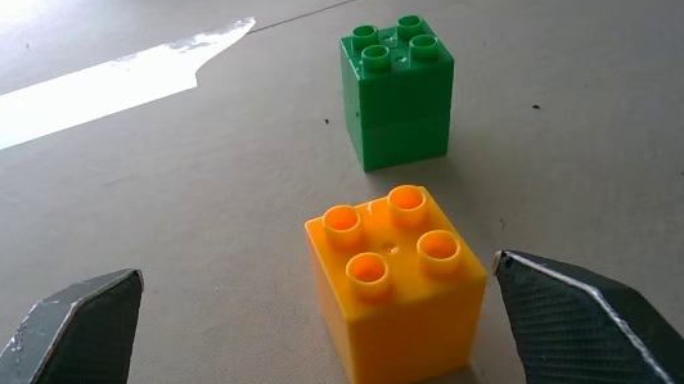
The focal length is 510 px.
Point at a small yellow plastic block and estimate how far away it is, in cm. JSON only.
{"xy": [400, 281], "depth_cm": 11.1}
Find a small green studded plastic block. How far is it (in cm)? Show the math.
Location: (397, 69)
Edges: (394, 27), (405, 163)
Apparent size = sqrt((405 - 394)**2 + (163 - 27)**2) = 136 px
True size ~ 4.9 cm
Distance = focal length * true size / apparent size = 510 * 4.9 / 136 = 18.4 cm
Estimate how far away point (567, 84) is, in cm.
20.1
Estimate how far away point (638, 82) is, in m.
0.193
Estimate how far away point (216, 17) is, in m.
0.310
